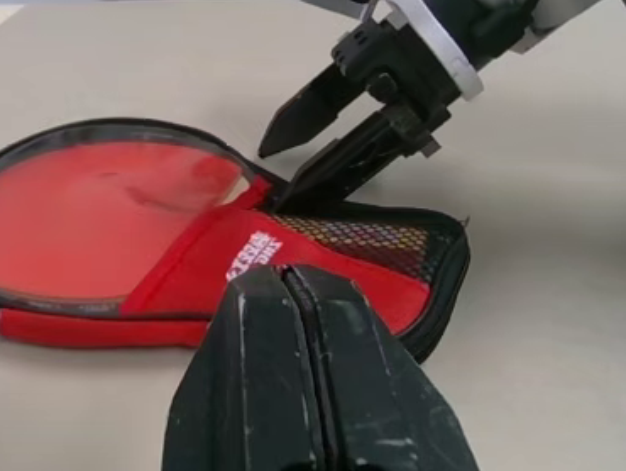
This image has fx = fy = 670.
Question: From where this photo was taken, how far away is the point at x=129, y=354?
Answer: 0.291m

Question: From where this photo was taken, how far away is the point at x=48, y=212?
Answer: 0.358m

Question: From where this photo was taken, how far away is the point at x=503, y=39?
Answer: 0.309m

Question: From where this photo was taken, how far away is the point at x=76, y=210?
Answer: 0.360m

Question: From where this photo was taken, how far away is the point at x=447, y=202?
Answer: 0.376m

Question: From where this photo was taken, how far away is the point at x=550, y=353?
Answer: 0.290m

